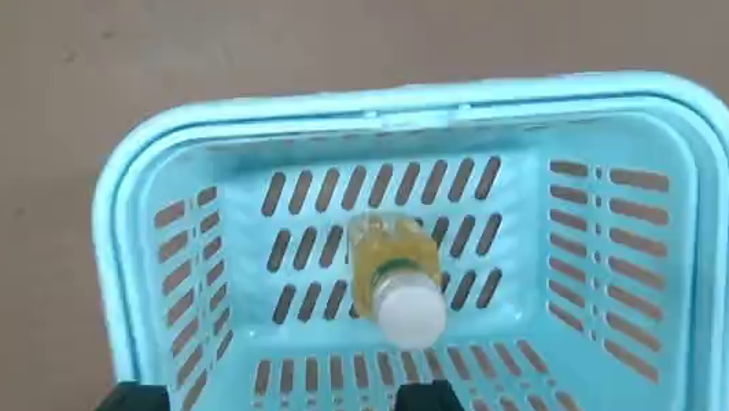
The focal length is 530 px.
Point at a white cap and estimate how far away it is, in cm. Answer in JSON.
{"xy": [408, 301], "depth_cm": 28.8}
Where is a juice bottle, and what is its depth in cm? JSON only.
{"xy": [396, 267], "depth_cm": 31.8}
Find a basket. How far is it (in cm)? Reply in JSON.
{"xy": [582, 200], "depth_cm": 37.5}
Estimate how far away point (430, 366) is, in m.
0.412
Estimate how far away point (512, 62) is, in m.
0.418
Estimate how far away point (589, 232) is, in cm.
36.8
